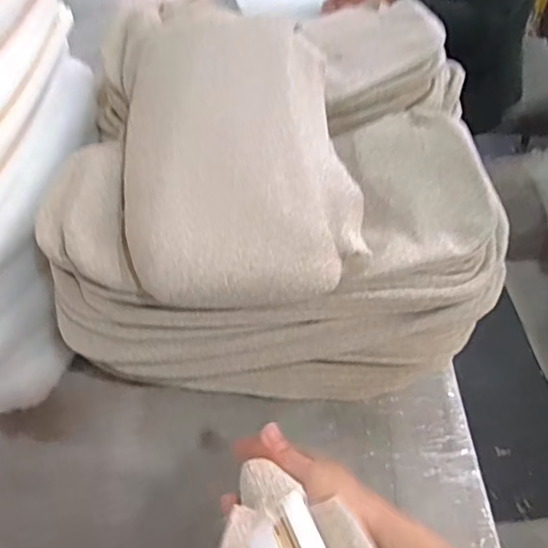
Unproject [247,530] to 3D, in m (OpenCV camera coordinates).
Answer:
(-0.018, 0.177, 0.390)

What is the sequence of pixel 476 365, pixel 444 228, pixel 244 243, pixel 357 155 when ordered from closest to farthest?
pixel 244 243
pixel 444 228
pixel 357 155
pixel 476 365

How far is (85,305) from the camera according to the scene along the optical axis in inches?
23.25

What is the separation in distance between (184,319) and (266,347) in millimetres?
89

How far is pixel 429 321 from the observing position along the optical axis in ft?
1.915

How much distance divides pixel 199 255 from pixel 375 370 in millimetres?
264

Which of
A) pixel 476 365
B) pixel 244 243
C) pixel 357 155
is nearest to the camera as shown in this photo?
pixel 244 243

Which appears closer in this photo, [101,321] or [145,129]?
[101,321]

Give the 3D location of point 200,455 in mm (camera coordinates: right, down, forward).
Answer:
(-90, 223, 693)

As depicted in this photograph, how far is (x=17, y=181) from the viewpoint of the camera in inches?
25.88

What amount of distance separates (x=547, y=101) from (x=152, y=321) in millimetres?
1723

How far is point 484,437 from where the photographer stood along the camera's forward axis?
1407mm

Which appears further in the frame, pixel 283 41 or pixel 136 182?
pixel 283 41

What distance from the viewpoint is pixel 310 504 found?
0.452 m

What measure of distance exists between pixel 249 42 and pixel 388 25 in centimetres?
23.3

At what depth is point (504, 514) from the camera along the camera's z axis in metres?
1.294

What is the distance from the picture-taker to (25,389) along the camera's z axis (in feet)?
2.379

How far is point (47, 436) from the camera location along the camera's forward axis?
2.301 feet

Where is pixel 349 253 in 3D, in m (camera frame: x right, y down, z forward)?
(0.072, -0.020, 0.537)

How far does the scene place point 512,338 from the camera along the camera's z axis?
1.566 meters

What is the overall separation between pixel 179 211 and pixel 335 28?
19.03 inches

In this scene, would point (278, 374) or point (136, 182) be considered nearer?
point (136, 182)

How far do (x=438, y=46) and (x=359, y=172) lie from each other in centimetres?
23.0
